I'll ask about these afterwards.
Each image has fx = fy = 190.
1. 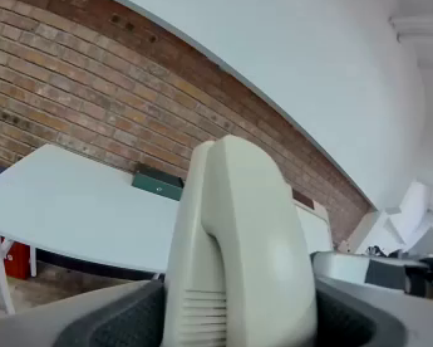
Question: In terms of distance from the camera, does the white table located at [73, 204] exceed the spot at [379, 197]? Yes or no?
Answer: no

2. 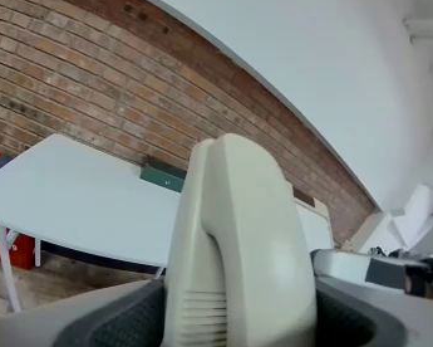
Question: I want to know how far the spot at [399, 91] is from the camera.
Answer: approx. 1191 millimeters

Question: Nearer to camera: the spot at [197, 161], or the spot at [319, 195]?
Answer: the spot at [197, 161]

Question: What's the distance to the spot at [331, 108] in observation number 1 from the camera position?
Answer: approx. 1104 millimeters

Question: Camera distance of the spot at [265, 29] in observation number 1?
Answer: approx. 781 millimeters

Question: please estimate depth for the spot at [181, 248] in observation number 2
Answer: approx. 97 millimeters

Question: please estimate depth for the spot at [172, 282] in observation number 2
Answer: approx. 92 millimeters

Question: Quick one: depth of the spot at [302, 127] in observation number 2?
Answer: approx. 1200 millimeters

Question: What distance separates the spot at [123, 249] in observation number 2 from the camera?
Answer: approx. 451 millimeters

